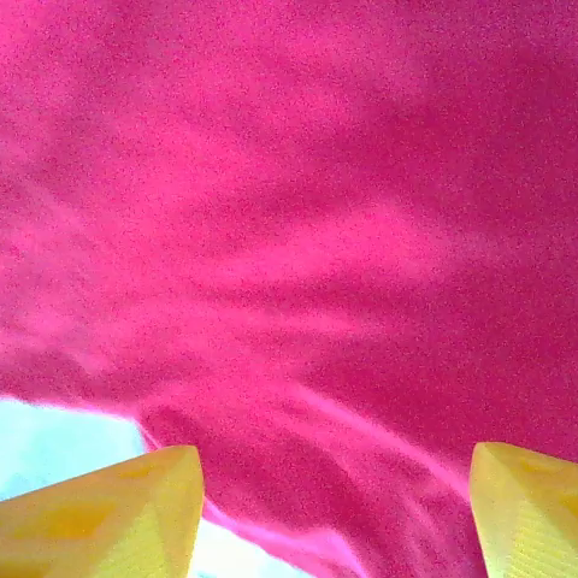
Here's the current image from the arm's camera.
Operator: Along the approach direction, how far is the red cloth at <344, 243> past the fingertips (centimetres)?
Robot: 7.3 centimetres
